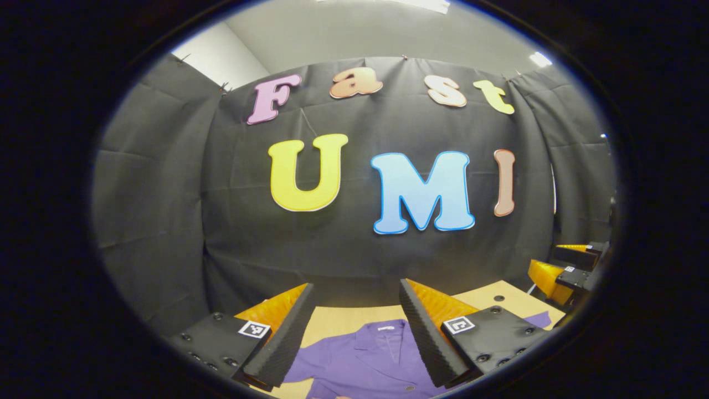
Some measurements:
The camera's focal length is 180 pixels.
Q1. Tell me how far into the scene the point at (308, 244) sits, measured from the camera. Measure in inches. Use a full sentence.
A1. The point at (308, 244) sits 25.1 inches from the camera.

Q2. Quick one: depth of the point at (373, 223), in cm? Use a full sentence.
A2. The depth of the point at (373, 223) is 62.5 centimeters.

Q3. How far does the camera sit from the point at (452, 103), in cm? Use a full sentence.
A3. The point at (452, 103) appears at a camera distance of 59.9 centimeters.

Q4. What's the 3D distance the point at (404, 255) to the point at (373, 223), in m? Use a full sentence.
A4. Going straight from the point at (404, 255) to the point at (373, 223) covers 0.183 meters.

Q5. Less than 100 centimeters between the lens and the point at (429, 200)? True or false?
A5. true

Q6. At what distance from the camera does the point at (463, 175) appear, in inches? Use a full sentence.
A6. The camera is separated from the point at (463, 175) by 23.4 inches.

